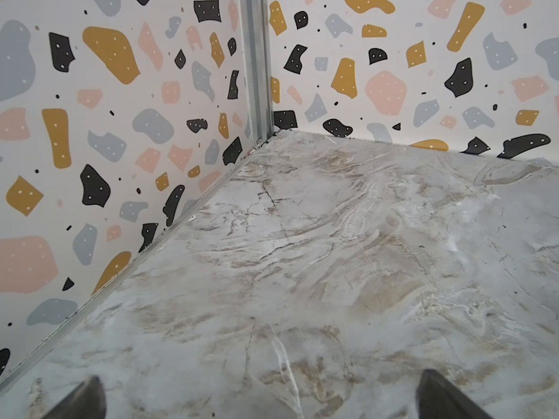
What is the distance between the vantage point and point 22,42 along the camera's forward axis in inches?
9.46

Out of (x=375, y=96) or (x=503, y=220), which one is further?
(x=375, y=96)

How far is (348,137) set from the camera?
536 mm

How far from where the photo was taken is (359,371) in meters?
0.211

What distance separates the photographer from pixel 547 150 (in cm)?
43.5

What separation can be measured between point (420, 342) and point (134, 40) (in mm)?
373

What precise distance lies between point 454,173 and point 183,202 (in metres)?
0.351

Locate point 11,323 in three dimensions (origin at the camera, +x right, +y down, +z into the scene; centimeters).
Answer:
(-23.8, 9.4, 26.1)

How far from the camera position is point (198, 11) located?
402 mm

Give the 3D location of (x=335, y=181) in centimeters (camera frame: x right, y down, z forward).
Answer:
(6.8, -3.2, 40.1)

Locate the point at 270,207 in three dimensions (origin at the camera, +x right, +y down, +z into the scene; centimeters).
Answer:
(-1.1, -0.1, 36.2)

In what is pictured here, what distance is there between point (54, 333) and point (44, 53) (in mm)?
239

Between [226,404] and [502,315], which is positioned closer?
[226,404]

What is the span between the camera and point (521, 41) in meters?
0.392

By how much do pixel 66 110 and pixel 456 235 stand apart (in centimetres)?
38.0

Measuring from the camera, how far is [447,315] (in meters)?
0.242

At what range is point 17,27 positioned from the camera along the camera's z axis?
236mm

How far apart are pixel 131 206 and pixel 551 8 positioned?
20.14 inches

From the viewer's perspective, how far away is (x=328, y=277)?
277 millimetres

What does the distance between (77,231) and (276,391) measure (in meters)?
0.244

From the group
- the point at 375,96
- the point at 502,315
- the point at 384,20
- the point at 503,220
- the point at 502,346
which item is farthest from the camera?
the point at 375,96

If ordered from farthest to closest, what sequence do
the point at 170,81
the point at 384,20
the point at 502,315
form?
the point at 384,20, the point at 170,81, the point at 502,315

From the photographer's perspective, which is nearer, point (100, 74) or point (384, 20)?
point (100, 74)
